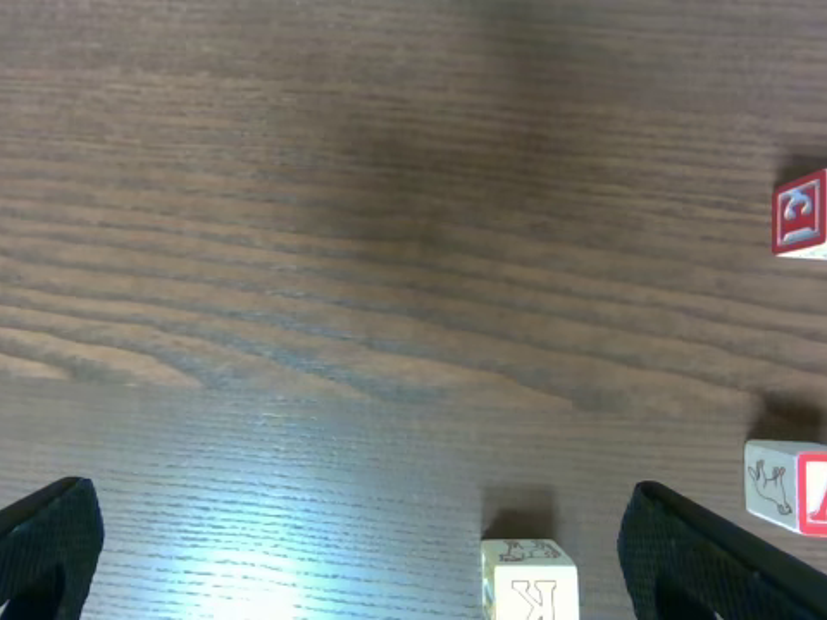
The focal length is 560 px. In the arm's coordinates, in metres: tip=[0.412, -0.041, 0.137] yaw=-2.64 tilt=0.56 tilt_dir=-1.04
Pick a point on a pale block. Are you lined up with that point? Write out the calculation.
Pale block: pixel (529, 570)
Spot straight below the gripper: (361, 425)
Offset right in the image ~ 0.063 m
Offset up in the image ~ -0.049 m
Image right, in the arm's axes = (cos(yaw), sin(yaw)) = (cos(-2.64), sin(-2.64)) = (-0.877, -0.481)
Image up, in the arm's axes = (-sin(yaw), cos(yaw)) = (0.481, -0.877)
Move = offset right * image right + offset up * image up = 0.063 * (-0.877, -0.481) + (-0.049) * (0.481, -0.877) = (-0.079, 0.013) m
Goal = tip + move = (0.412, -0.041) + (-0.079, 0.013) = (0.333, -0.028) m
Length of the move = sqrt((-0.079)**2 + 0.013**2) = 0.080 m
Lined up (within 0.02 m)? 0.080 >= 0.02, so no
